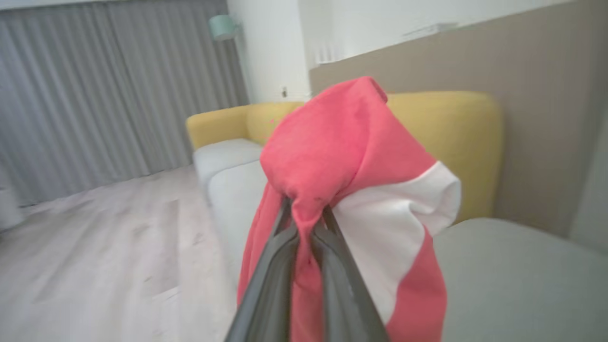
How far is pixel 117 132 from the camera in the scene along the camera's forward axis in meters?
2.884

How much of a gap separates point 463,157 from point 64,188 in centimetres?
405.7

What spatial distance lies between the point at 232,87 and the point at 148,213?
2230mm

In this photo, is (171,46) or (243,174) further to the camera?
(171,46)

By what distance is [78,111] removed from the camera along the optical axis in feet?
8.716

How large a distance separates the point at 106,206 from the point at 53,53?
191.9 centimetres

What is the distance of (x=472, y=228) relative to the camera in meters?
0.593

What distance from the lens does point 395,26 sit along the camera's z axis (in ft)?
4.342

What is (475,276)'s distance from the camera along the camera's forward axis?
17.20 inches

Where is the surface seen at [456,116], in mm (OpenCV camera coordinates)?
(435, -185, 653)

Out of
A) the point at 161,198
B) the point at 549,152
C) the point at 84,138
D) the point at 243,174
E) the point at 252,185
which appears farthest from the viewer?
the point at 84,138

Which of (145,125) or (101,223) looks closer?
(101,223)

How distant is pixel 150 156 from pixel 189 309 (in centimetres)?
284.9

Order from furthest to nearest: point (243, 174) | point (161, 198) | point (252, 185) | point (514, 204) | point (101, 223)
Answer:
point (161, 198), point (101, 223), point (243, 174), point (252, 185), point (514, 204)

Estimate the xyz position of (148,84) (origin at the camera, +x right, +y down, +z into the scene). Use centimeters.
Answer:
(-199.6, -124.9, 291.3)

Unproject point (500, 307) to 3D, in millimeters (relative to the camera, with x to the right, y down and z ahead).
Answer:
(325, 209, 366)

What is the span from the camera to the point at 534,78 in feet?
2.150

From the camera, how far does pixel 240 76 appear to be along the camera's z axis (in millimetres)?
3406

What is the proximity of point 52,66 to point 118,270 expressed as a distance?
2.837 metres

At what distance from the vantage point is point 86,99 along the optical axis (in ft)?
8.736

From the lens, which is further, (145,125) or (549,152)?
(145,125)

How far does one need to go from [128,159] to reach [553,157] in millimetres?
3875

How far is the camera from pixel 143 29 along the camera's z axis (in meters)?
2.741
